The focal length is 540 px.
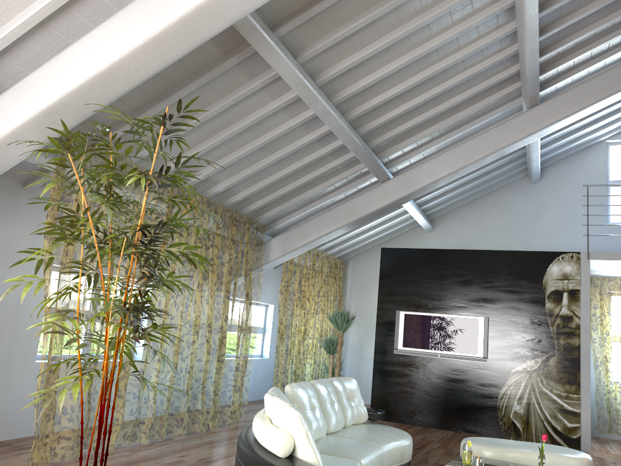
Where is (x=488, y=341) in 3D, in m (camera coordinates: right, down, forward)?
(2.53, 1.55, 7.63)

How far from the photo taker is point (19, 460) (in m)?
4.18

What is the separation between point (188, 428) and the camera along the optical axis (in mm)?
9027

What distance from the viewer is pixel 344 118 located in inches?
225

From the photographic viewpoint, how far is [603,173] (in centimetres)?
903

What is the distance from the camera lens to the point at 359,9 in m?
4.34

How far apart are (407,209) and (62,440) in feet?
19.9

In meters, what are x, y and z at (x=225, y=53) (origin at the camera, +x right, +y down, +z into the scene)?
(-0.67, -1.43, 4.28)

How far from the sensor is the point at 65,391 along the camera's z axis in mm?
2797

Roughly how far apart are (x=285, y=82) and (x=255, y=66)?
42 centimetres

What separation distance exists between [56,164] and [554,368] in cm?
665

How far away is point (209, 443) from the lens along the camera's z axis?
5385 millimetres

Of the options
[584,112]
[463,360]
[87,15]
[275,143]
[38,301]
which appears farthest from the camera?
[463,360]

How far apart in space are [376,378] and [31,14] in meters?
6.58

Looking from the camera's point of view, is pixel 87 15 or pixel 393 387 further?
pixel 393 387

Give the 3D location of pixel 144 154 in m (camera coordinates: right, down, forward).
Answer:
(-1.56, -0.74, 5.04)

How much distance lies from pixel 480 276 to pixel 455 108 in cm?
267

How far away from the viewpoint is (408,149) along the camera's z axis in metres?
7.04

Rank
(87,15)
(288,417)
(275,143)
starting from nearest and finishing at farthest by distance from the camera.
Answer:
(288,417)
(87,15)
(275,143)

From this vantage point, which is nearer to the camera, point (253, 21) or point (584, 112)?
point (253, 21)

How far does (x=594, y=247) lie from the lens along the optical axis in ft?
29.1

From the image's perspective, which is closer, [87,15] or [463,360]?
[87,15]

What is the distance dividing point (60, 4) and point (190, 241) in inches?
283
